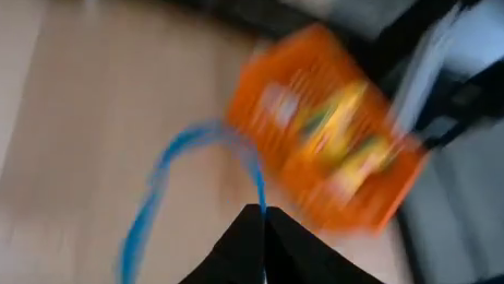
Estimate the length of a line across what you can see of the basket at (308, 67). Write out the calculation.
True size ≈ 15.6 cm
Edge pixels: (263, 55), (388, 217)
Size in pixels = sqrt((388 - 263)^2 + (217 - 55)^2) = 205 px
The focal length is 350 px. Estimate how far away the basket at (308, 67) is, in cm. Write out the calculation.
Distance from the camera = focal length * true size / size in pixels = 350 * 15.6 / 205 = 26.6 cm
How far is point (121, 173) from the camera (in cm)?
23.1
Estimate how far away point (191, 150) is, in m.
0.262
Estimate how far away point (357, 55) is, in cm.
37.7
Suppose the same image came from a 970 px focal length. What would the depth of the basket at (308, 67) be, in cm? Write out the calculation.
Distance from the camera = focal length * true size / size in pixels = 970 * 15.6 / 205 = 73.8 cm
